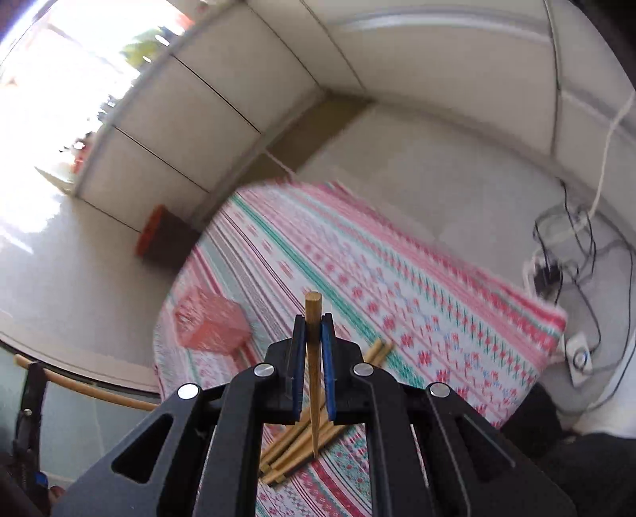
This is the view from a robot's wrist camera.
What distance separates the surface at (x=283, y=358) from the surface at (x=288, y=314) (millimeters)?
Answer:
roughly 256 millimeters
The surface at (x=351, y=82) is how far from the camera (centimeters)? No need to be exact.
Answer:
roughly 80 centimeters
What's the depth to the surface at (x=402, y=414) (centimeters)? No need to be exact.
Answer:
roughly 6 centimeters
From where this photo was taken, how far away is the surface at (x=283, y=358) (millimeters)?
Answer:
roughly 91 millimeters
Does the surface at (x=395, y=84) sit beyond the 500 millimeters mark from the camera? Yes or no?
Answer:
yes
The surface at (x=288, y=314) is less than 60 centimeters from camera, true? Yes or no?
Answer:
yes
